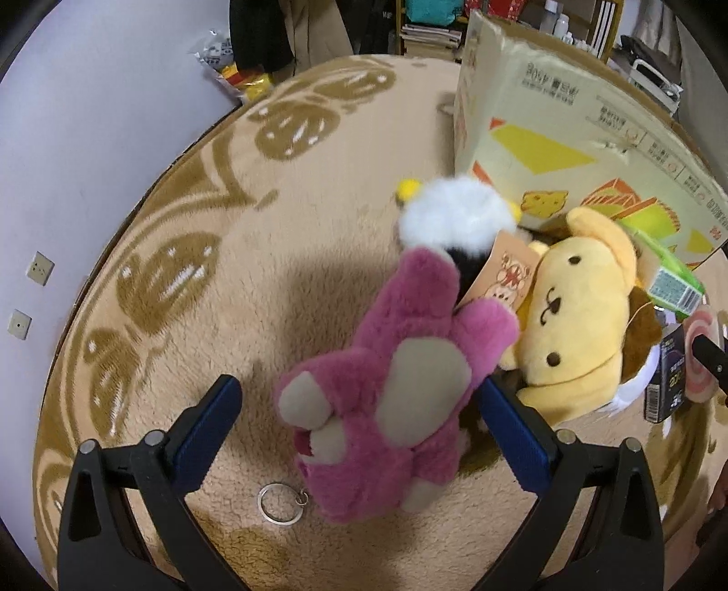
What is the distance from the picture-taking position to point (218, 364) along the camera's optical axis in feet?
0.466

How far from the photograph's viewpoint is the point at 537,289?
0.117 m

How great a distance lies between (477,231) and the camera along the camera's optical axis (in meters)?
0.113

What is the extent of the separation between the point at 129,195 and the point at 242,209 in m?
0.884

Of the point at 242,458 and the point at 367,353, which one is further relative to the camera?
the point at 242,458

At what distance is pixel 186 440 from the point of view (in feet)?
0.204

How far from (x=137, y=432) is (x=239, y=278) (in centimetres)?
13.0

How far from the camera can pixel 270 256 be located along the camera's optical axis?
16.7cm

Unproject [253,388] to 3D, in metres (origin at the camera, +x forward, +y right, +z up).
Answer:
(0.136, -0.057, -0.049)

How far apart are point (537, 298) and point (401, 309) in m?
0.070

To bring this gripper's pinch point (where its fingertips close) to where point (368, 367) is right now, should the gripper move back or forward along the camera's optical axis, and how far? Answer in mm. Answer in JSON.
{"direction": "back", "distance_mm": 36}

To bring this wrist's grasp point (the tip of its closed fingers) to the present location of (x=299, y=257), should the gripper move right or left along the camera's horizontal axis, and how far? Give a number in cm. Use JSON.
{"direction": "left", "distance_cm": 3.6}

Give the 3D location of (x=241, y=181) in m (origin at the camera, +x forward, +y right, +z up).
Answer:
(0.214, -0.102, 0.100)

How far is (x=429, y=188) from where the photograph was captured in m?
0.123

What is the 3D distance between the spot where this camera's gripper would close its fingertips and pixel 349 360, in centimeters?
3.8

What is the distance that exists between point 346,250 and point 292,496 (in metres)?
0.141

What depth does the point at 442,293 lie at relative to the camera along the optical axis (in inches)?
4.17

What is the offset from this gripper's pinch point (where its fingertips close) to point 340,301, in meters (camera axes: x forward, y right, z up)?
(0.021, -0.010, 0.032)

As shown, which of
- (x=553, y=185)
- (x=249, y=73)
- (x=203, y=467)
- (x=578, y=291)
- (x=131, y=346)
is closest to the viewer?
(x=203, y=467)

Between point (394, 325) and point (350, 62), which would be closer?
point (394, 325)

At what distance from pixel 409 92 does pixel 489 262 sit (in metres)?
0.244

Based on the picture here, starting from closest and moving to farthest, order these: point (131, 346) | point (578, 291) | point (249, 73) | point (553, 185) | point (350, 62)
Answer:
point (578, 291) < point (553, 185) < point (131, 346) < point (350, 62) < point (249, 73)

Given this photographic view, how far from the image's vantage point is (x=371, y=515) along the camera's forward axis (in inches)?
3.15

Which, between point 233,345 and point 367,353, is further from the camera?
point 233,345

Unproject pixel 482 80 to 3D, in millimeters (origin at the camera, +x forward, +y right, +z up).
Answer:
(95, 59, 104)

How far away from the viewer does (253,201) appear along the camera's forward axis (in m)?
0.201

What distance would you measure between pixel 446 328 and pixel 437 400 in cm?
2.7
